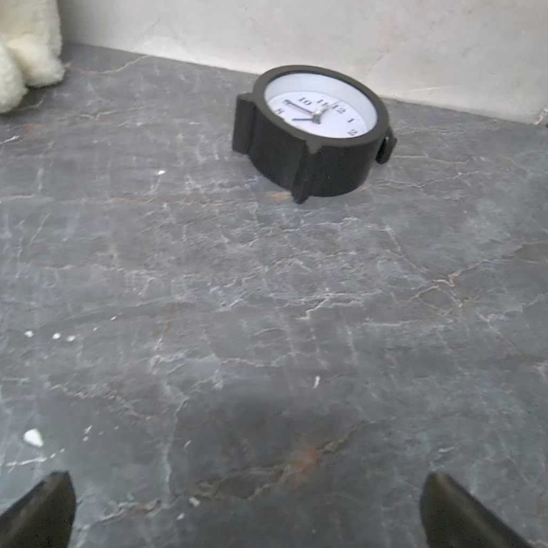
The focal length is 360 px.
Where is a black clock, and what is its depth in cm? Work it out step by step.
Location: (313, 133)
Edges: (256, 81), (367, 174)
Size in pixels = √((367 − 256)² + (174 − 81)²) = 145 px
Physical size ≈ 10.4 cm
Distance = focal length × physical size / size in pixels = 360 × 10.4 / 145 = 25.8 cm
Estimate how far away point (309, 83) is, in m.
0.285
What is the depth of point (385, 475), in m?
0.169
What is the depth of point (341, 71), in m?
0.380
